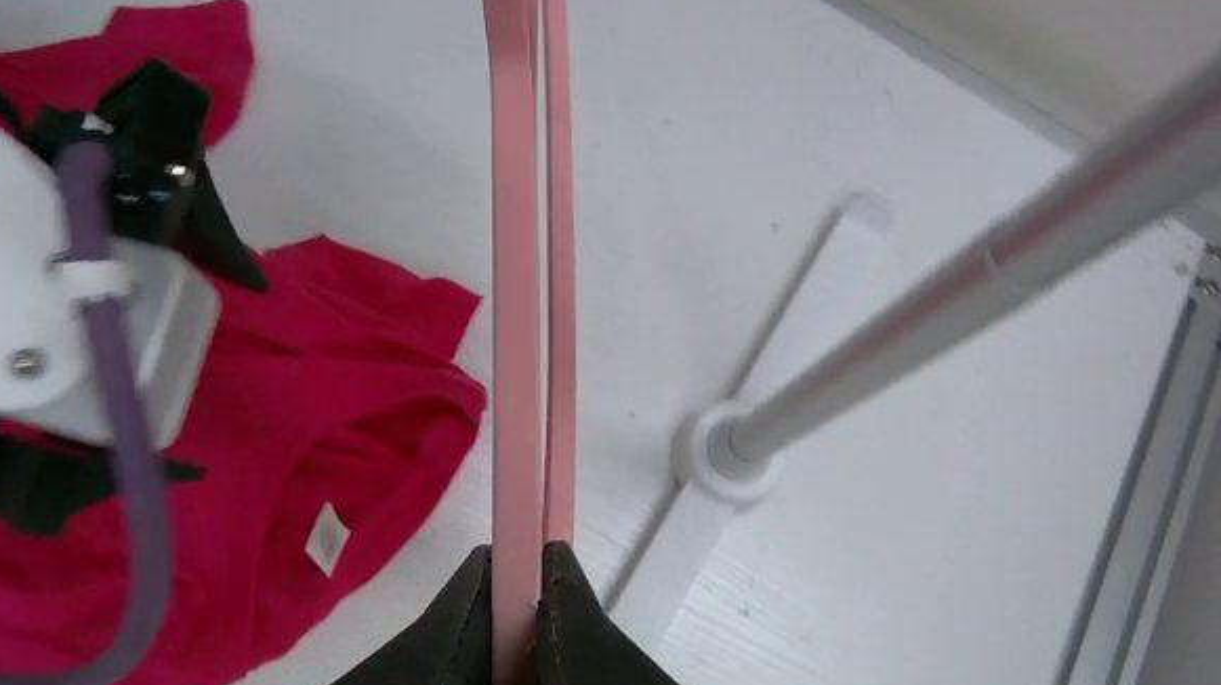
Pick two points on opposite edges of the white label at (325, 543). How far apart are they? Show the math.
Physical size ≈ 2.6 cm
Opposite edges: (316, 565), (338, 517)
Size in the image = √((338 − 316)² + (565 − 517)²) = 53 px
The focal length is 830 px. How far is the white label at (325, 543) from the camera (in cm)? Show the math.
Distance = focal length × physical size ÷ size in the image = 830 × 2.6 ÷ 53 = 40.7 cm
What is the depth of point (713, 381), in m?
0.48
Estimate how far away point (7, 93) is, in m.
0.43
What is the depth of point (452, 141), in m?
0.49
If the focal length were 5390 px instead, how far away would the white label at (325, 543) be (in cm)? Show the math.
Distance = focal length × physical size ÷ size in the image = 5390 × 2.6 ÷ 53 = 264.4 cm
